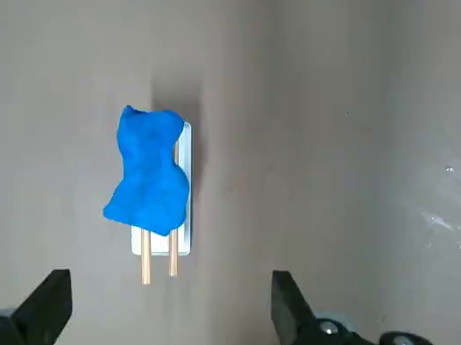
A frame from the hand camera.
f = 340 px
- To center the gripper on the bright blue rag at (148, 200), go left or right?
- That's left.
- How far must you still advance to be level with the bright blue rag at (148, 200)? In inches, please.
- Approximately 11.1 in.
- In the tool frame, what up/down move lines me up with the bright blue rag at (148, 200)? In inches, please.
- Shift 1.2 in down.
